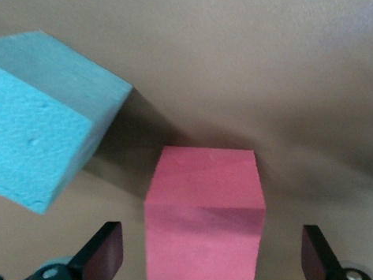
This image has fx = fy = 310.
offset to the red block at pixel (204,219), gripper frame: left by 0.3 centimeters, up by 1.7 centimeters, back by 1.3 centimeters
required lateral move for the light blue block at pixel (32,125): left
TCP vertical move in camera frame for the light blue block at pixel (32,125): up
